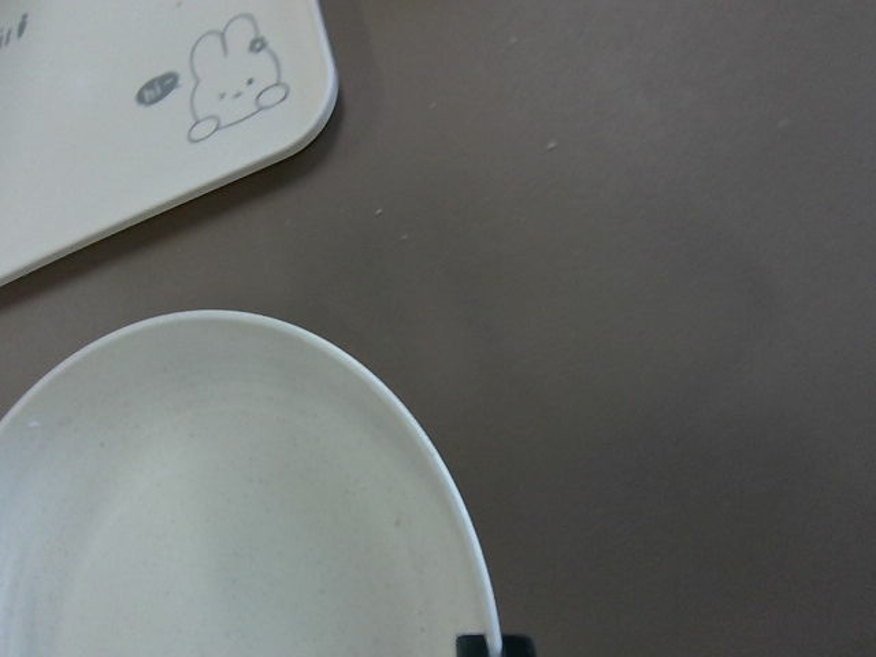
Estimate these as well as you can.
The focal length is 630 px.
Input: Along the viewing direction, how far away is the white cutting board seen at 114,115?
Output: Approximately 34.8 centimeters
